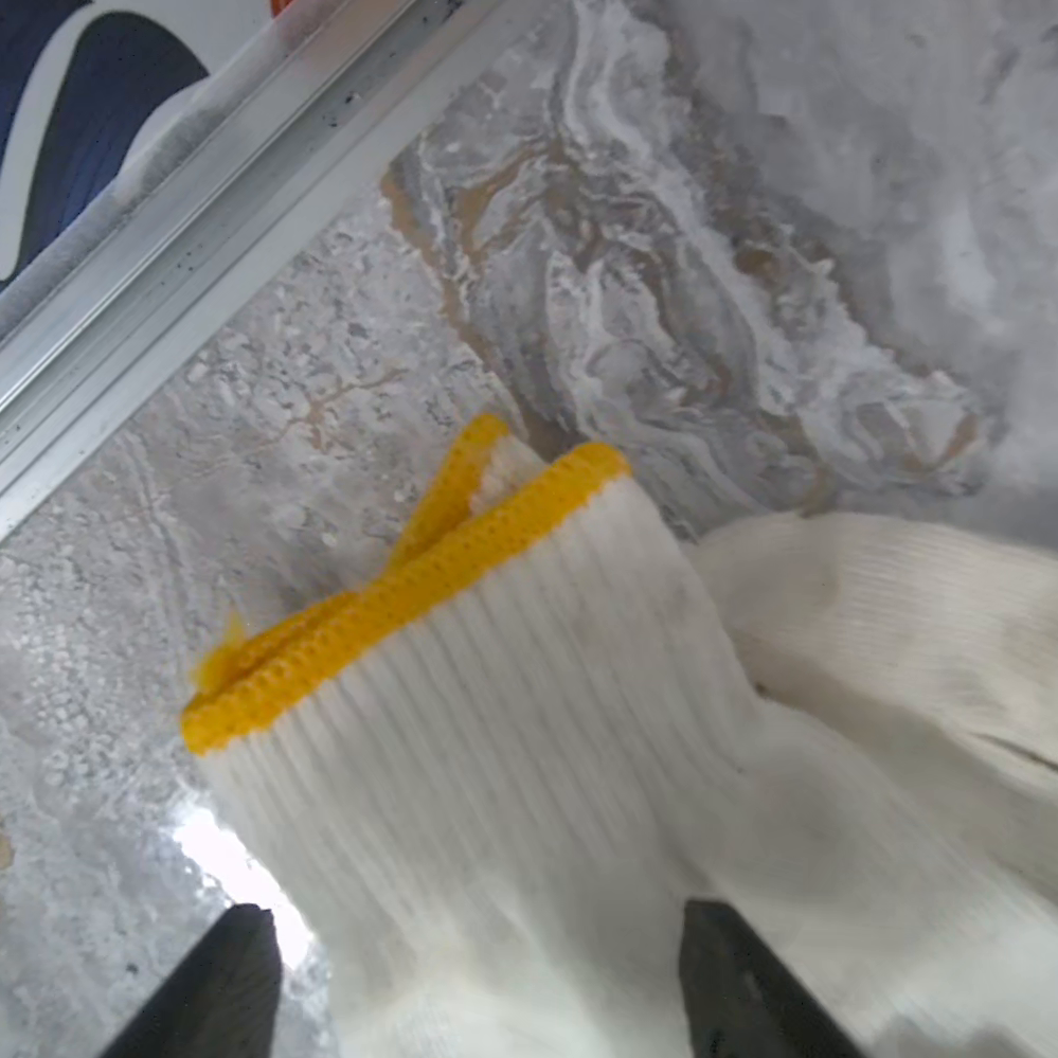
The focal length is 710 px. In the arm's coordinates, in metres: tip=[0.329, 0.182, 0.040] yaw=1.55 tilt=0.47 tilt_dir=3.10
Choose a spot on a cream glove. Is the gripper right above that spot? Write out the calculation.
Cream glove: pixel (501, 760)
Spot straight below the gripper: (483, 895)
Offset right in the picture ≈ 0.003 m
Offset up in the picture ≈ 0.020 m
Picture right, in the arm's axes = (cos(yaw), sin(yaw)) = (cos(1.55), sin(1.55)) = (0.021, 1.000)
Picture up, in the arm's axes = (-sin(yaw), cos(yaw)) = (-1.000, 0.021)
Move = offset right * picture right + offset up * picture up = 0.003 * (0.021, 1.000) + 0.020 * (-1.000, 0.021) = (-0.020, 0.003) m
Goal = tip + move = (0.329, 0.182) + (-0.020, 0.003) = (0.309, 0.185) m
Length of the move = sqrt((-0.020)^2 + 0.003^2) = 0.02022 m
Lined up (within 0.02 m)? 0.02022 >= 0.02, so no
